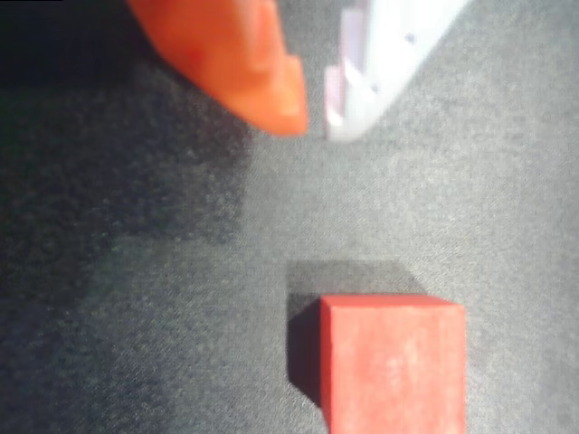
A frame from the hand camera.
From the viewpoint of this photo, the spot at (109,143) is 95 millimeters away.
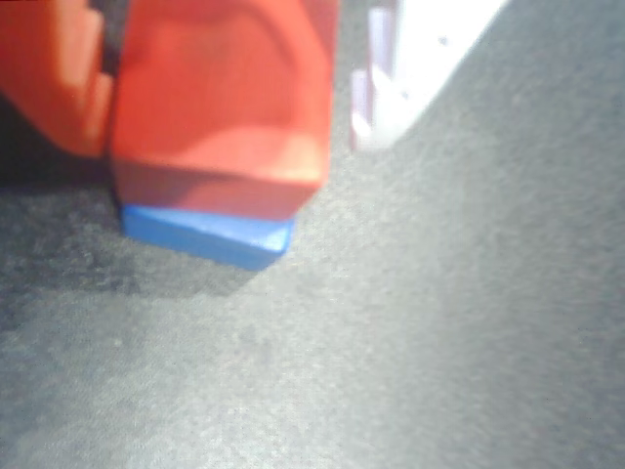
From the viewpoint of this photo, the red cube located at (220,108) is 80 millimeters away.
